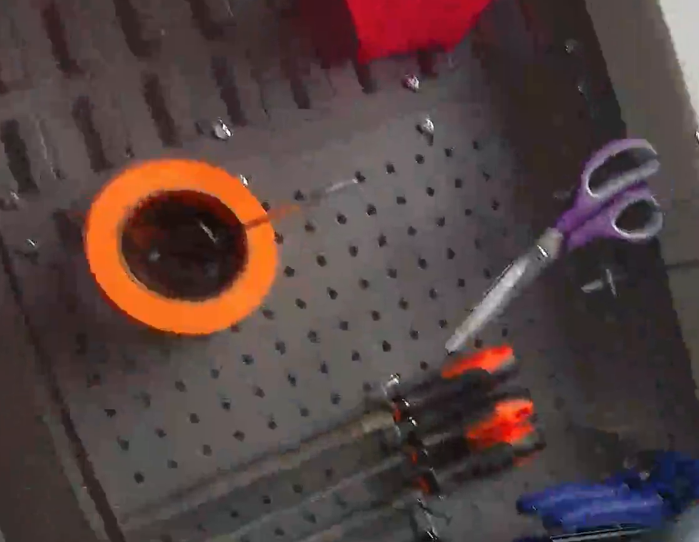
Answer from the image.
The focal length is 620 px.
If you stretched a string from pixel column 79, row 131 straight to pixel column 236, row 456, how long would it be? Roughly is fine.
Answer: 252 millimetres
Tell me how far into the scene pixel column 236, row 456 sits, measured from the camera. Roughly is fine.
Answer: 434 millimetres
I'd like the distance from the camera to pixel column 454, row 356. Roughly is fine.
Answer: 476 millimetres
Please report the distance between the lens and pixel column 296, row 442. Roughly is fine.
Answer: 443 millimetres
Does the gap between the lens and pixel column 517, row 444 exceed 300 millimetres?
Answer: Yes
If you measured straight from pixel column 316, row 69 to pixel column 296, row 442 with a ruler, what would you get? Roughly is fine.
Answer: 278 millimetres
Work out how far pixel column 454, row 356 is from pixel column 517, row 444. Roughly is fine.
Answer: 85 millimetres
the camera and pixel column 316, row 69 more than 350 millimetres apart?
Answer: Yes
